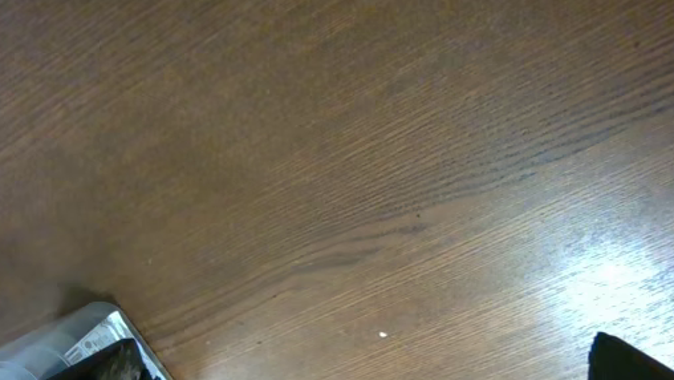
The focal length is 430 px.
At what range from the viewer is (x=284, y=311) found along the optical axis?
31.0 cm

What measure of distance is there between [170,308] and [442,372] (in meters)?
0.207

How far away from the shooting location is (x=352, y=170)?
0.279 m

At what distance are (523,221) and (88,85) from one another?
29.5 centimetres

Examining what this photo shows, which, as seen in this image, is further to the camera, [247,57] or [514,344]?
[514,344]

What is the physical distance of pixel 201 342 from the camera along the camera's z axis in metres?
0.324

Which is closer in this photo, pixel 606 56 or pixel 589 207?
pixel 606 56

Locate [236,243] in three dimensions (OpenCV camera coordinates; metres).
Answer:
(-0.069, 0.038, 0.300)

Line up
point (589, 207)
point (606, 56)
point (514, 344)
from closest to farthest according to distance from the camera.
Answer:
point (606, 56) < point (589, 207) < point (514, 344)

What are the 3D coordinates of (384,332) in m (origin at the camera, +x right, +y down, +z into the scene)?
(0.034, 0.103, 0.306)

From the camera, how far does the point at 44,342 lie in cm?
27.0

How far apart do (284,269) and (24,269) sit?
7.76 inches

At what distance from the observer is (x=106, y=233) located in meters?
0.309

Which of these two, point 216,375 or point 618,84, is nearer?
point 618,84

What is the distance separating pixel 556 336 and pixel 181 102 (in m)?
0.300

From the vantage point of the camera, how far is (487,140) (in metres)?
0.266

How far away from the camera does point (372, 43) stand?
259 mm

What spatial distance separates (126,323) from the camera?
0.317 metres

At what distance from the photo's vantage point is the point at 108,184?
29.9 centimetres

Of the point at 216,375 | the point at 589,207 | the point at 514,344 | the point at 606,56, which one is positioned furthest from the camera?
the point at 216,375

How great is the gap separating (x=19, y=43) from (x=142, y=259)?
0.522 ft

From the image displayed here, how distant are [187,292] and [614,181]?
29.9 cm

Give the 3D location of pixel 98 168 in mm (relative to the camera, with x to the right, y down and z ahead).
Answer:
(-162, -15, 297)
